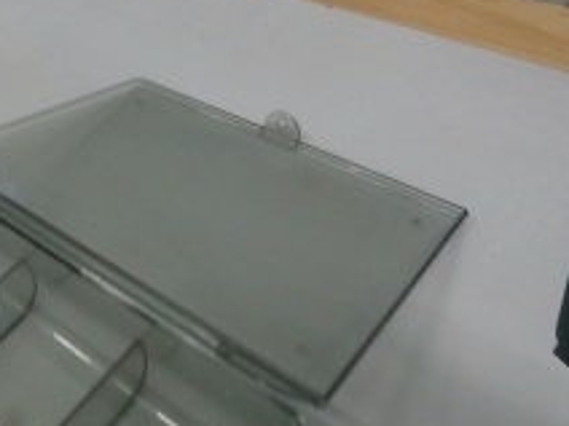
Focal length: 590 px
1. Which of the spot at pixel (x=291, y=20) and the lid near (x=210, y=210) is at the front, depth-wise?
the lid near (x=210, y=210)
2. Camera-to-spot at pixel (x=535, y=344) range (centimeters)?
~21.2 cm
3. The spot at pixel (x=30, y=411) or the spot at pixel (x=275, y=6), farther from camera?
the spot at pixel (x=275, y=6)
